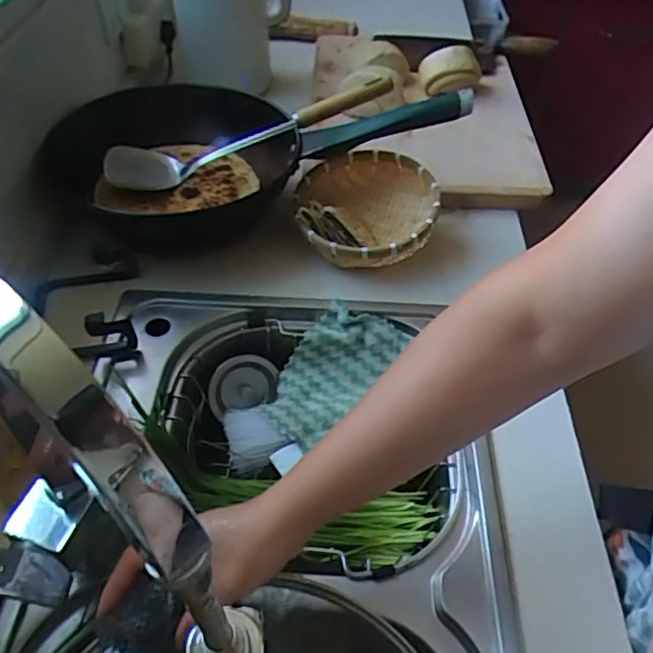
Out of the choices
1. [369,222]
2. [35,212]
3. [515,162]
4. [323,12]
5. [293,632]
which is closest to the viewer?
[293,632]

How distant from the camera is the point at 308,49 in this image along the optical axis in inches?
47.93

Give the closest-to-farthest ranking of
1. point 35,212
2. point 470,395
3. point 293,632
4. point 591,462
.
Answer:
point 470,395, point 293,632, point 591,462, point 35,212

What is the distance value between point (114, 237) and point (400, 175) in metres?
0.357

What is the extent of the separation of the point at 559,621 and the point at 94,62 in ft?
3.114

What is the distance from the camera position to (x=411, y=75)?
1046 mm

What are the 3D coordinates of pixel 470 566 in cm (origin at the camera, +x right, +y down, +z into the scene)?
(13.5, 22.5, 56.3)

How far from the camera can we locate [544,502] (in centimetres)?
55.2

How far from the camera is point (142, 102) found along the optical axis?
822 mm

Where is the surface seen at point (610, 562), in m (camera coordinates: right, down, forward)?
(0.247, 0.205, 0.521)

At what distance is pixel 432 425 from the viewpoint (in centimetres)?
38.3

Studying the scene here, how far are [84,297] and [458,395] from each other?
0.495 metres

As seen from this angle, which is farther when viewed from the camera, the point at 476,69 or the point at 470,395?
the point at 476,69

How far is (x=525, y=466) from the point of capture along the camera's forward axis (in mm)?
575

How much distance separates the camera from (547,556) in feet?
1.686

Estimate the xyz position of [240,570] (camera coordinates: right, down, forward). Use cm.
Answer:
(-5.7, 16.0, 39.4)

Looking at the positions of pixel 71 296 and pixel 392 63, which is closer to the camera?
pixel 71 296

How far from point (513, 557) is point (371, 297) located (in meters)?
0.306

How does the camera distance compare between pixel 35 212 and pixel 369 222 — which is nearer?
pixel 35 212

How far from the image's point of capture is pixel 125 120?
832 millimetres

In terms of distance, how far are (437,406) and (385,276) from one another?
1.125 ft

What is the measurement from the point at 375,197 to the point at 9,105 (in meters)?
0.425

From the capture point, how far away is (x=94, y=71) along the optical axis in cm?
94.7
